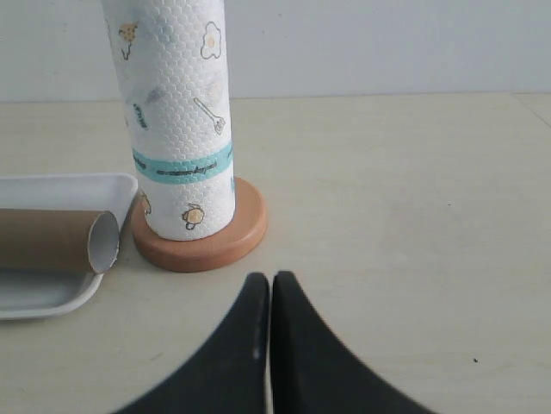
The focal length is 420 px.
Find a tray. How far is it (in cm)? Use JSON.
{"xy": [29, 293], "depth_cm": 34.8}
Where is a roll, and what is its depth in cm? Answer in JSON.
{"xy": [167, 42], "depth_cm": 26.2}
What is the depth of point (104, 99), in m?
0.674
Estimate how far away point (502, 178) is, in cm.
47.3
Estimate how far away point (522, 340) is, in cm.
30.3
